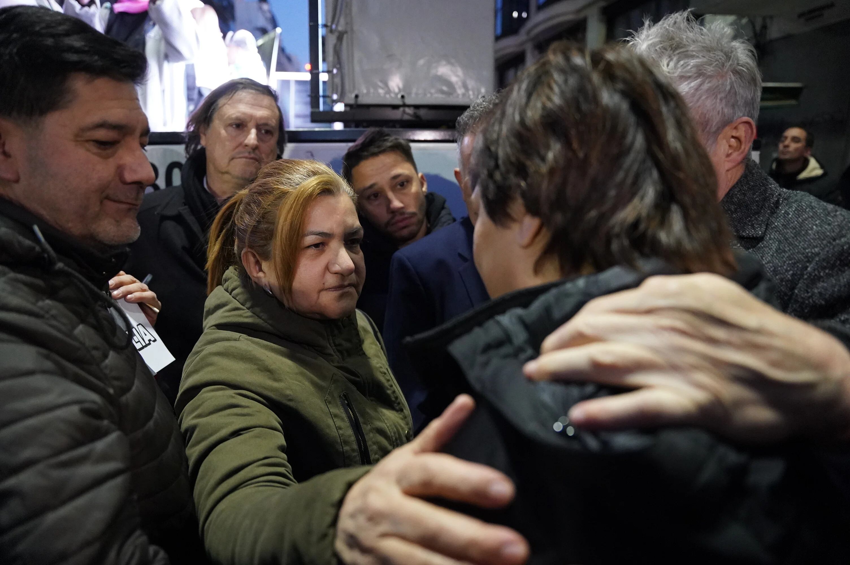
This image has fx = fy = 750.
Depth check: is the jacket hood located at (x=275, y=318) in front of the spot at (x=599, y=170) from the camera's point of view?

no

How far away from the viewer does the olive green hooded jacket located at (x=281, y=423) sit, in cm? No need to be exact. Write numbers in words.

one hundred six centimetres

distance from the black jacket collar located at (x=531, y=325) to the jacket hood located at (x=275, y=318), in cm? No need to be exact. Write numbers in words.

fifty-seven centimetres

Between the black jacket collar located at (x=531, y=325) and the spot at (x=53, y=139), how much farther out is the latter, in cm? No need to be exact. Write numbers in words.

twenty-four centimetres

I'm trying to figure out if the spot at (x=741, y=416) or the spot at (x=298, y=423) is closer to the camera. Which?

the spot at (x=741, y=416)

